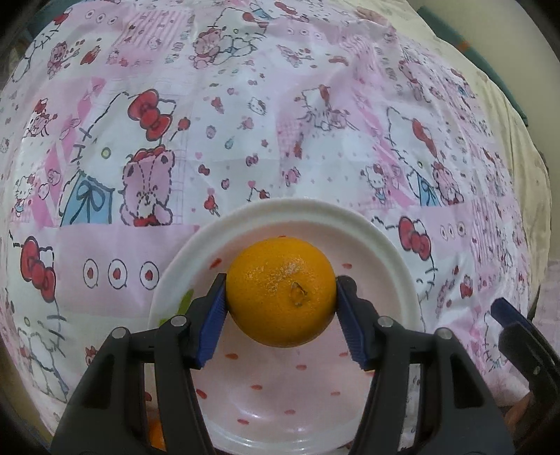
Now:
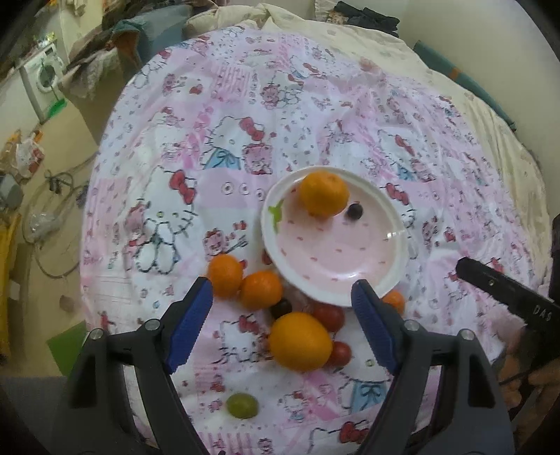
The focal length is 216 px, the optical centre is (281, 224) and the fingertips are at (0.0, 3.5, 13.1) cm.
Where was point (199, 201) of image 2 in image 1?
[61, 294]
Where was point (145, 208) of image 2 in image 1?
[11, 311]
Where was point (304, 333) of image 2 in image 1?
out of view
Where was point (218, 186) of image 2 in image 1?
[80, 266]
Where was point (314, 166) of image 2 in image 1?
[263, 200]
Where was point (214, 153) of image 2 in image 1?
[74, 186]
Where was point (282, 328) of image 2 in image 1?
out of view
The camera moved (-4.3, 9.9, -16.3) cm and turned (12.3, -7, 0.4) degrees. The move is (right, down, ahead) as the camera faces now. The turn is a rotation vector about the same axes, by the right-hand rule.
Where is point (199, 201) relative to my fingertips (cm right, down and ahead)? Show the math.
Same point in image 1: (61, 294)
Lens distortion: too large to triangulate
Depth by eye ≈ 25.0 cm
Right of the camera ≈ -10.0 cm
Down from the camera ≈ -2.9 cm
Offset = (right, down, depth) - fingertips = (-10.0, -2.9, 25.0) - (0.0, 3.5, 13.1) = (-10.0, -6.4, 11.9) cm
Would the fingertips close on that exact spot? no
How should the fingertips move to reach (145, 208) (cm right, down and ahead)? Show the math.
Same point in image 1: (11, 311)
Lens distortion: too large to triangulate
Depth by eye ≈ 21.7 cm
Right of the camera ≈ -16.0 cm
Down from the camera ≈ -1.9 cm
Offset = (right, down, depth) - fingertips = (-16.0, -1.9, 21.7) - (0.0, 3.5, 13.1) = (-16.0, -5.4, 8.6) cm
Would the fingertips close on that exact spot? no
